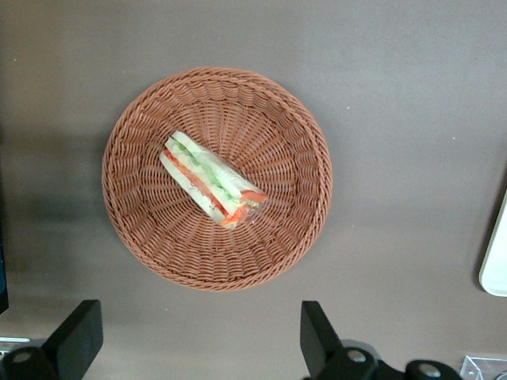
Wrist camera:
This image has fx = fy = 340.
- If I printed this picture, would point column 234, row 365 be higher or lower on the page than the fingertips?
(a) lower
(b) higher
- a
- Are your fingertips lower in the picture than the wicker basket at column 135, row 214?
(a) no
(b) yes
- b
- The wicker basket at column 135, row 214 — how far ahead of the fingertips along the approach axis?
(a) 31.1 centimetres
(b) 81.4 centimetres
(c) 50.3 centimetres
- a
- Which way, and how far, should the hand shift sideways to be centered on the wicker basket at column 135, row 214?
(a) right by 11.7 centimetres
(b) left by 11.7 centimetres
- b
